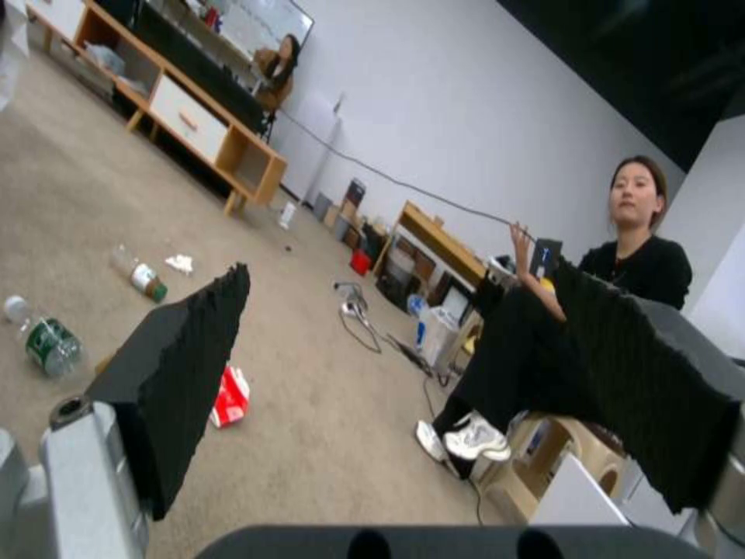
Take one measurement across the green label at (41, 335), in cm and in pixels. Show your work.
Real span ≈ 4.7 cm
Edge pixels: (34, 328), (54, 348)
Span in pixels = √((54 − 34)² + (348 − 328)²) = 28 px
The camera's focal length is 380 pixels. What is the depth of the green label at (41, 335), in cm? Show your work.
Depth = focal length × real span / span in pixels = 380 × 4.7 / 28 = 63.8 cm
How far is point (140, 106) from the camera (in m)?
2.244
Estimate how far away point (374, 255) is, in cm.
412.8
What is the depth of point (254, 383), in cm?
107.8
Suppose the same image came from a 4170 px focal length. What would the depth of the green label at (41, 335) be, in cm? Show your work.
Depth = focal length × real span / span in pixels = 4170 × 4.7 / 28 = 700.0 cm
